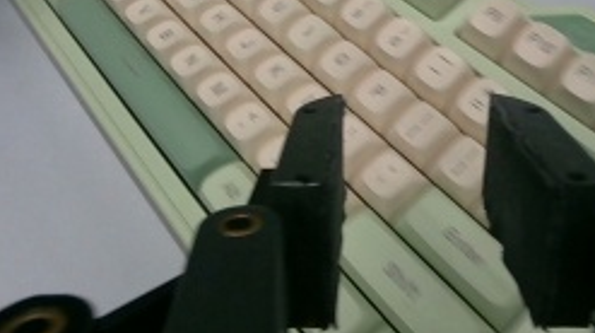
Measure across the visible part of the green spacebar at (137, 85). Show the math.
True span ~ 1.6 cm
Edges: (123, 97), (159, 68)
Span in the image = sqrt((159 - 123)**2 + (97 - 68)**2) = 46 px
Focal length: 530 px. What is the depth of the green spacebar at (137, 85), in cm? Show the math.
Depth = focal length * true span / span in the image = 530 * 1.6 / 46 = 18.4 cm
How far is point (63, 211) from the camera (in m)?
0.196
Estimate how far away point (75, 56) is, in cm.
21.1
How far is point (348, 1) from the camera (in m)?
0.197
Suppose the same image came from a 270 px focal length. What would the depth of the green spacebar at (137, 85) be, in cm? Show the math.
Depth = focal length * true span / span in the image = 270 * 1.6 / 46 = 9.4 cm
